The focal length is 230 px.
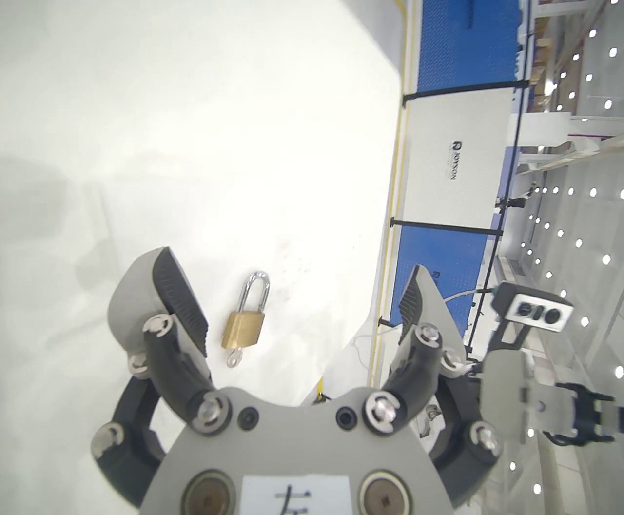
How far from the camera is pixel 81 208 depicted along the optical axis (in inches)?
4.58

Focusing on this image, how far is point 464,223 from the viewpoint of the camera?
8.043 ft

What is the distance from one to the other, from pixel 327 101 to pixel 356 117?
8.8 cm

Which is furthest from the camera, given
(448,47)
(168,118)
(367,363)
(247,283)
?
(367,363)

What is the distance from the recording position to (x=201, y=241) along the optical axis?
17.9 cm

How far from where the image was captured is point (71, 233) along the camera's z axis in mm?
115

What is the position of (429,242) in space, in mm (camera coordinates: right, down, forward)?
(1472, -177, 2705)

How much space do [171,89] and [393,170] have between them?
2945 mm

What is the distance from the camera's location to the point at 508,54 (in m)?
1.91

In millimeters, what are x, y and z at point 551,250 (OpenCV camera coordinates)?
(5805, -159, 5079)

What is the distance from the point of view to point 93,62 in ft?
0.34

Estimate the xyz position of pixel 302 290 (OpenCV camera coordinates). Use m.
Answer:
(-0.002, 0.045, 0.321)

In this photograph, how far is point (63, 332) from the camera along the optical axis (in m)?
0.12

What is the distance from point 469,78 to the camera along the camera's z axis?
2153 millimetres

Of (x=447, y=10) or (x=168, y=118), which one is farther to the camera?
(x=447, y=10)

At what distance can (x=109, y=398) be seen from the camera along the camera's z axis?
0.15 meters

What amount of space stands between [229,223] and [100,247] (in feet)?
0.30

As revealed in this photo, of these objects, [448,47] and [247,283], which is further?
[448,47]

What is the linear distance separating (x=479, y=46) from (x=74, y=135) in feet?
10.74

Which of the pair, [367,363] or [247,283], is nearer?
[247,283]

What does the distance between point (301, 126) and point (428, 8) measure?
332.9cm

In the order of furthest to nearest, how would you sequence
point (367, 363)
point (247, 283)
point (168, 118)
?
point (367, 363) → point (247, 283) → point (168, 118)

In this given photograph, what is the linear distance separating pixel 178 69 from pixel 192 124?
0.105ft
